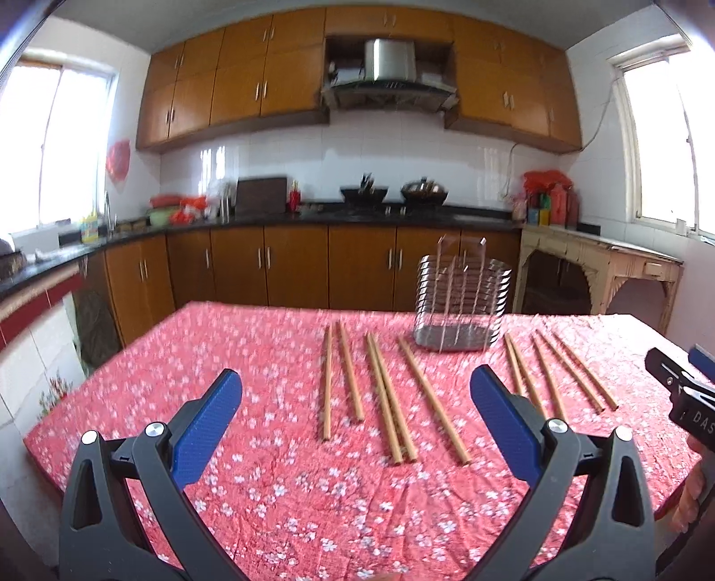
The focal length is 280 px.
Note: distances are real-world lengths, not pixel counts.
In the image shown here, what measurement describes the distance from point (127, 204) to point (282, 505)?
241.6cm

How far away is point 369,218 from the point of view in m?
1.47

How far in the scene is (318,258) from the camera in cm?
152.2

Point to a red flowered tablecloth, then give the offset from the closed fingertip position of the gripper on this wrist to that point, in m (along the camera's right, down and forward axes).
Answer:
(277, 469), offset (-0.068, 0.121, 0.065)

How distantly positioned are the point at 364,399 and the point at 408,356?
0.11m

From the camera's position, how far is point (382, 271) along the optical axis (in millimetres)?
1538

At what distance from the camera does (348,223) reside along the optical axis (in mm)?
1461

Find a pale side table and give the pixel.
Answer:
(599,273)

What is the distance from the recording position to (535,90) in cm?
128.5

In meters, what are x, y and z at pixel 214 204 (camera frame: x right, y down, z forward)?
(-1.119, -0.678, 1.897)

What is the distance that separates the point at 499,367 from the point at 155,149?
8.630 feet

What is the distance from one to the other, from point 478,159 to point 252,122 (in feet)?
5.57

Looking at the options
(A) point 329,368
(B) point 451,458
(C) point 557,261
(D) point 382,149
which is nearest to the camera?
(B) point 451,458

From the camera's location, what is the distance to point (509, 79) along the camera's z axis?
128.2 centimetres

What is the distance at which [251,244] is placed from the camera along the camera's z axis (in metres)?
1.50

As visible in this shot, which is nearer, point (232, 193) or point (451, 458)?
point (451, 458)

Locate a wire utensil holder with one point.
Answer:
[463, 304]

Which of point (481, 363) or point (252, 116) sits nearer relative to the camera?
point (481, 363)

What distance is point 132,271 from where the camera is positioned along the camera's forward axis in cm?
119.6

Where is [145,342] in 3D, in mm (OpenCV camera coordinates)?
(-366, 90, 368)
